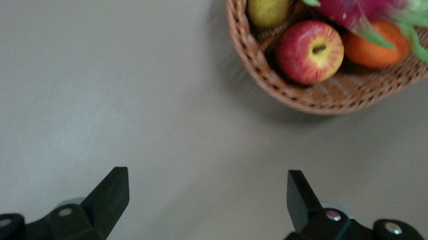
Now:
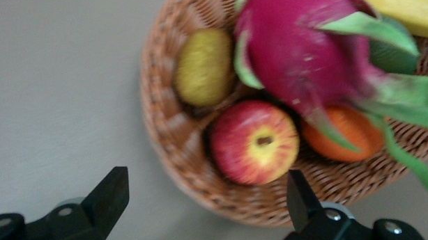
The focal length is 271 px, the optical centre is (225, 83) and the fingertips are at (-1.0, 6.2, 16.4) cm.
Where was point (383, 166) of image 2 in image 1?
[407, 72]
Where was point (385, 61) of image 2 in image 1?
out of view
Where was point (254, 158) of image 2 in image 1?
[313, 60]
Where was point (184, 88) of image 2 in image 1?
[257, 11]
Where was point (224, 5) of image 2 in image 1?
out of view
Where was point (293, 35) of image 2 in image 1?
out of view
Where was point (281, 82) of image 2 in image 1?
[334, 0]
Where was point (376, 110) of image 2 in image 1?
[407, 19]
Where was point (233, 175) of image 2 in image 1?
[297, 74]
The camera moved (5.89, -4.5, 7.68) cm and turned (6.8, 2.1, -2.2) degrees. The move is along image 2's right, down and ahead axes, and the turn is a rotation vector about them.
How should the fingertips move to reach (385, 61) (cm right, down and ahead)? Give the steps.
Same point in image 1: out of view, so can't triangulate
Depth ≈ 23.9 cm
Right of the camera = (x - centre x) · depth / focal length = (385 - 225) · 23.9 / 271 = 14.1 cm
Down from the camera = (y - centre y) · depth / focal length = (61 - 83) · 23.9 / 271 = -1.9 cm
Offset = (right, down, depth) - fingertips = (14.1, -1.9, 23.9) - (-1.0, 6.2, 16.4) = (15.1, -8.1, 7.5) cm
Between the fingers? no
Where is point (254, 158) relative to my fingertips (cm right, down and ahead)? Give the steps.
Same point in image 1: (313, 60)
Lens distortion: small
Corrected for the turn = (313, 60) rotated by (-6.8, -2.1, 2.2) degrees = (302, 95)
Parallax in y = 95 - 158 = -63 px
Pixels from centre = 95 - 83 = 12 px
Depth = (focal length · move down - pixels from centre · move ahead) / parallax = (271 · (-4.5) - 12 · 7.68) / (-63) = (-1219.5 - 92.16) / (-63) = -1311.66 / (-63) = 20.8 cm
Right of the camera = (x - centre x) · depth / focal length = (254 - 225) · 20.8 / 271 = 2.2 cm
Down from the camera = (y - centre y) · depth / focal length = (158 - 83) · 20.8 / 271 = 5.8 cm
Offset = (right, down, depth) - fingertips = (2.2, 5.8, 20.8) - (-1.0, 6.2, 16.4) = (3.2, -0.4, 4.4) cm
Between the fingers? no
